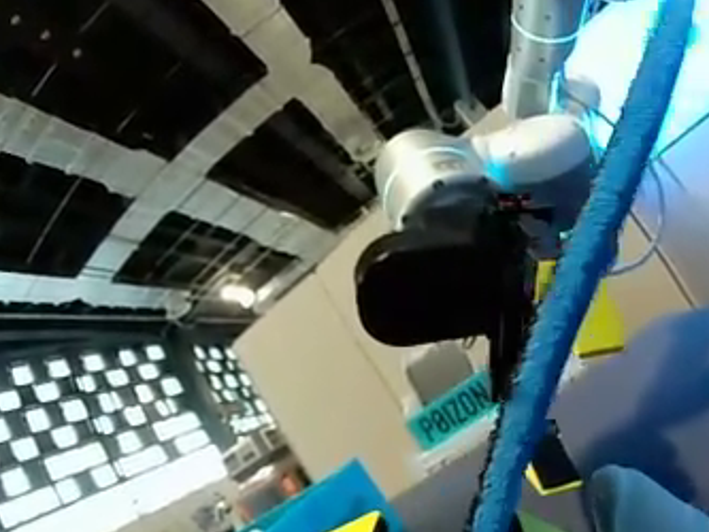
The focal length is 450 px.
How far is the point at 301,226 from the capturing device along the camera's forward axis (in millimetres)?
7586

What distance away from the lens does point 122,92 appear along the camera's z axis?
4.623m

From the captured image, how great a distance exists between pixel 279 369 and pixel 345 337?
20.00 inches

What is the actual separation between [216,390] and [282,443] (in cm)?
398.7

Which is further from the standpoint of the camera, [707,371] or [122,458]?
[122,458]

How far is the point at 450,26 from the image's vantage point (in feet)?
16.525

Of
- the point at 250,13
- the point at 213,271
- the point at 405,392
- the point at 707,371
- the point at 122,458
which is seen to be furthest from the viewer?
the point at 213,271

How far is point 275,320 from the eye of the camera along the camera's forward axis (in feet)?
9.003

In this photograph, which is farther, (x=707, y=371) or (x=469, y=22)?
(x=469, y=22)

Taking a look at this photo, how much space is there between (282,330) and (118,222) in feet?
15.228

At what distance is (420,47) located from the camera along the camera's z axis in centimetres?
571.5

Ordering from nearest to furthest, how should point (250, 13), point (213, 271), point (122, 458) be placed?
point (250, 13)
point (122, 458)
point (213, 271)

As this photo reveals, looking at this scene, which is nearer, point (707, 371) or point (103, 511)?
point (707, 371)

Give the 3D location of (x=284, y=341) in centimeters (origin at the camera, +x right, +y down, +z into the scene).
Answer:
(-43.5, 44.6, 270.6)

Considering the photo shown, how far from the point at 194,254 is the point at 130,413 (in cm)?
303.2

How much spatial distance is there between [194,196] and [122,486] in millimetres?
4760

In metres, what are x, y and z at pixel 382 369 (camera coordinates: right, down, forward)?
(0.146, 0.559, 2.404)

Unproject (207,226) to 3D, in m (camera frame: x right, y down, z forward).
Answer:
(-2.427, -0.702, 7.150)

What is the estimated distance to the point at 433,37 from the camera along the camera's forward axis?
210.53 inches

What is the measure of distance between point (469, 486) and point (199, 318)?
8.228 meters

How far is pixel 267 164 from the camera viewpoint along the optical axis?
22.108 feet

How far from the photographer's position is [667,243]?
1786 millimetres

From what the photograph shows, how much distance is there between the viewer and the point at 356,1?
16.019 ft
